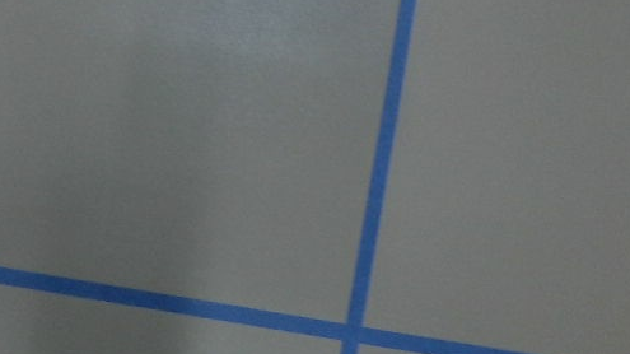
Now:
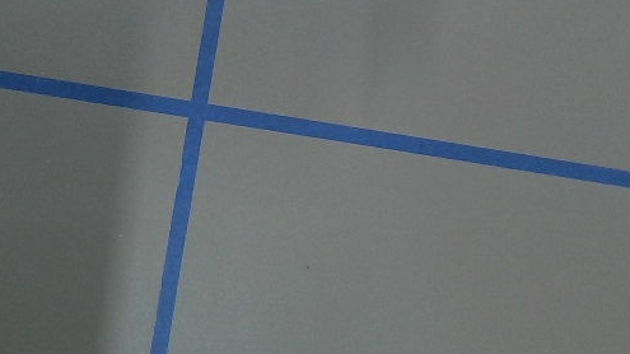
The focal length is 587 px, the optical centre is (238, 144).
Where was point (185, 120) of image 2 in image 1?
[338, 343]
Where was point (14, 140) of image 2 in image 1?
out of view
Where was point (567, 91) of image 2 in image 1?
out of view
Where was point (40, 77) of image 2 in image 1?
[198, 301]
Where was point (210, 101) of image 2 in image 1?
[364, 324]
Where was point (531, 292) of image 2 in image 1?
out of view
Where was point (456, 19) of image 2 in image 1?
[602, 243]
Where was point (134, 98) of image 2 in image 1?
[291, 323]
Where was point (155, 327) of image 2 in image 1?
out of view
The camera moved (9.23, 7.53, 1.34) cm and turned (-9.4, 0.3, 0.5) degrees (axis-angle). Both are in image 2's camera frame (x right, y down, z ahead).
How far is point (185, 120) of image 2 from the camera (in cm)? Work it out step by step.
In image 1: (338, 343)
Lens distortion: small
Without the rotation = (338, 343) rotated by (9.4, -0.3, -0.5) degrees = (332, 239)
Parallax in x = 332 − 185 = 147 px
Pixels from centre = 332 − 238 = 94 px
Depth = (focal length × move right − pixels from centre × move ahead) ÷ parallax = (587 × 9.23 − 94 × 1.34) ÷ 147 = (5418.01 − 125.96) ÷ 147 = 5292.05 ÷ 147 = 36.0 cm
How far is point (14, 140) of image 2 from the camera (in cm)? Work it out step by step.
In image 1: out of view, so can't triangulate
Estimated depth ≈ 34.7 cm
